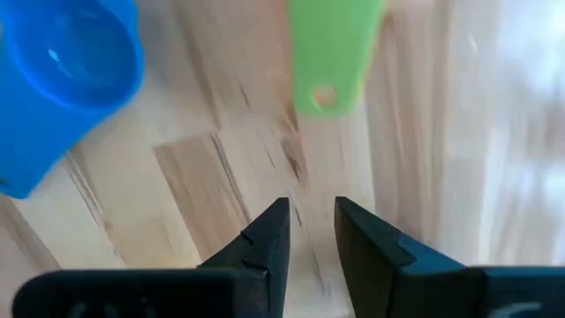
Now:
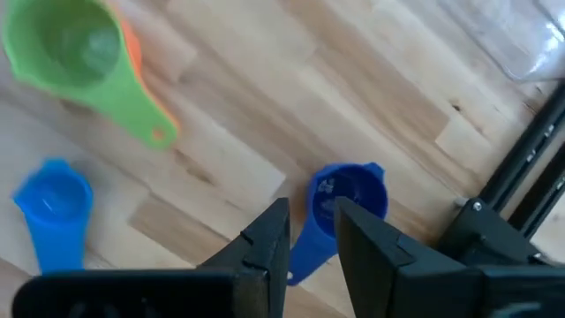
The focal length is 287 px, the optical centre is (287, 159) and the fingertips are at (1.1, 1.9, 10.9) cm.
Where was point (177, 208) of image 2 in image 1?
[233, 175]
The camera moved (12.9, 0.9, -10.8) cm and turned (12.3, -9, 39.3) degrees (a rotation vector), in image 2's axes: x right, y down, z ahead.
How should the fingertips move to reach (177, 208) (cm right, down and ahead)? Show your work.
In image 1: (233, 175)
Lens distortion: small
Corrected for the turn = (233, 175) rotated by (-12.3, 9, -39.3) degrees = (318, 250)
Parallax in x = 318 − 177 = 141 px
Pixels from centre = 318 − 287 = 31 px
Depth = (focal length × move right − pixels from centre × move ahead) ÷ parallax = (287 × 12.9 − 31 × (-10.8)) ÷ 141 = (3702.3 − (-334.8)) ÷ 141 = 4037.1 ÷ 141 = 28.6 cm
Right of the camera = (x − centre x) × depth ÷ focal length = (177 − 287) × 28.6 ÷ 287 = -11.0 cm
Down from the camera = (y − centre y) × depth ÷ focal length = (208 − 159) × 28.6 ÷ 287 = 4.9 cm
From the fingertips = (right, down, depth) − fingertips = (-11.0, 4.9, 28.6) − (1.1, 1.9, 10.9) = (-12.1, 3.0, 17.7) cm
Between the fingers? no
